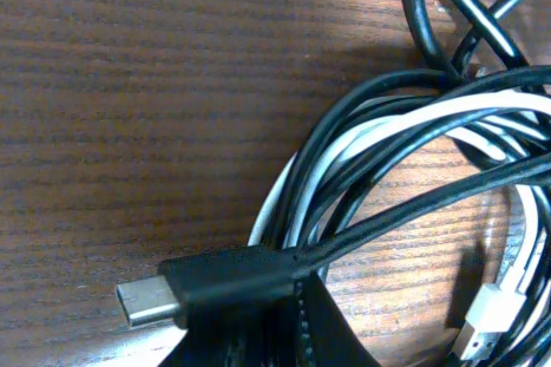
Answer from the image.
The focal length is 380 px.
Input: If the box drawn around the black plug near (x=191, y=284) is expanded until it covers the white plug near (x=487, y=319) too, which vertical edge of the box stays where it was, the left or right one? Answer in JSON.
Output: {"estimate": "left"}
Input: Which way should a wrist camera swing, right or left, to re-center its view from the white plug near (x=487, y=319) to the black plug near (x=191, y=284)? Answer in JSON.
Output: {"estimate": "left"}
